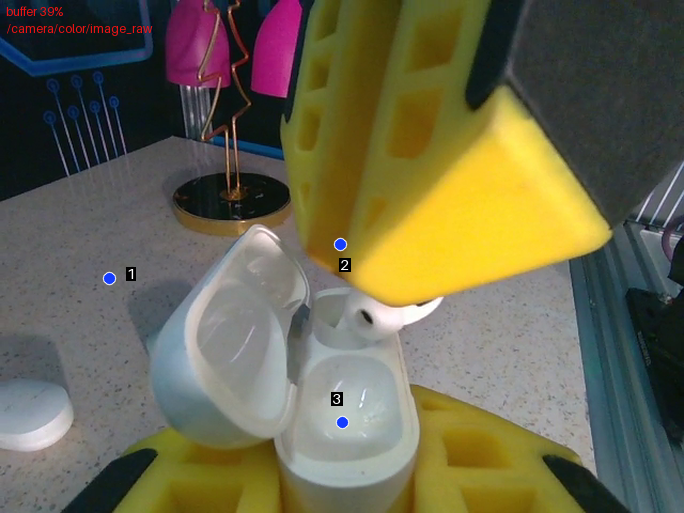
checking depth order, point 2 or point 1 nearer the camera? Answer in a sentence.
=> Of point 2 and point 1, nearest the camera position is point 2.
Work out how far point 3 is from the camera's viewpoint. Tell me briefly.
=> The picture puts point 3 at a depth of 6.5 centimeters.
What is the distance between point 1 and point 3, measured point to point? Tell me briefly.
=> The distance separating point 1 and point 3 is roughly 42.9 centimeters.
